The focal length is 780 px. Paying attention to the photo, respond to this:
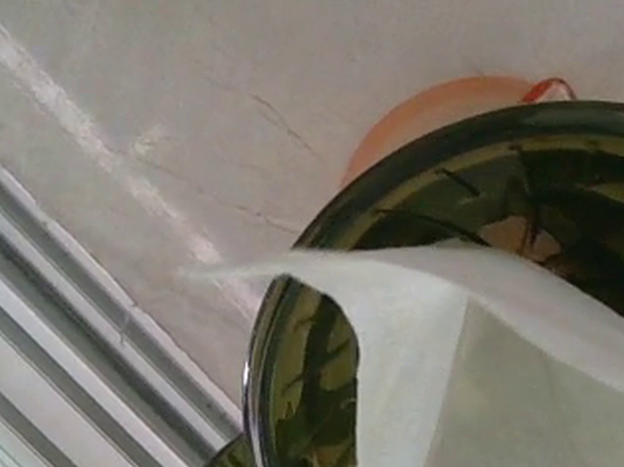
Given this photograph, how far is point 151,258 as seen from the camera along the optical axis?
0.305 metres

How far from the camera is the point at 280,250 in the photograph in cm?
29.7

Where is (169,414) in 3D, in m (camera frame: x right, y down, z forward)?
(-0.058, 0.075, 0.319)

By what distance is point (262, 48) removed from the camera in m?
0.282

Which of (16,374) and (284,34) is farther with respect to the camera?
(16,374)

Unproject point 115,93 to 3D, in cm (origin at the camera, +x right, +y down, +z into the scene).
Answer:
(-7.1, -5.1, 29.3)

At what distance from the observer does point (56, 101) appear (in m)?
0.297

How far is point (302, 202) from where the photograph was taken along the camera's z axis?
292 mm

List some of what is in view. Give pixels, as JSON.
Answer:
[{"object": "coffee filter", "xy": [623, 462]}]

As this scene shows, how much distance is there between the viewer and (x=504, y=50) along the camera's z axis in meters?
0.269

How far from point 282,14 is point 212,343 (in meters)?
0.127

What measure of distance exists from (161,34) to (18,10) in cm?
5.3

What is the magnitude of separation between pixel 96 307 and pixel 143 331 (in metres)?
0.021

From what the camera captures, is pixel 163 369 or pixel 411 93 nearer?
pixel 411 93

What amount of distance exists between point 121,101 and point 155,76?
0.016m

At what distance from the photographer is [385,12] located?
0.894 ft

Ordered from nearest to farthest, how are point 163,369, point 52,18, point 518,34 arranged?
point 518,34
point 52,18
point 163,369

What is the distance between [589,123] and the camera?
4.58 inches
